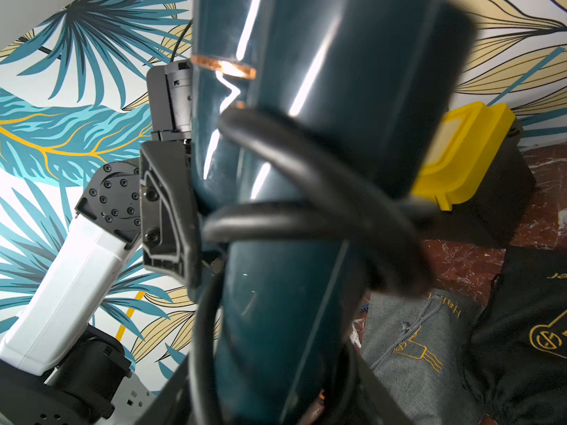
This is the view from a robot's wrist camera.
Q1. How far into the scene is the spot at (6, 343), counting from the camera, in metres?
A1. Looks like 0.226 metres.

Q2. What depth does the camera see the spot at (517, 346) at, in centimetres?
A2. 28.1 centimetres.

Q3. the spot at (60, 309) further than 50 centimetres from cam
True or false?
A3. False

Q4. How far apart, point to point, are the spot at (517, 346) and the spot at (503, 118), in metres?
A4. About 0.293 metres.

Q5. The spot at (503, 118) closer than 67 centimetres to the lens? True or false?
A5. True

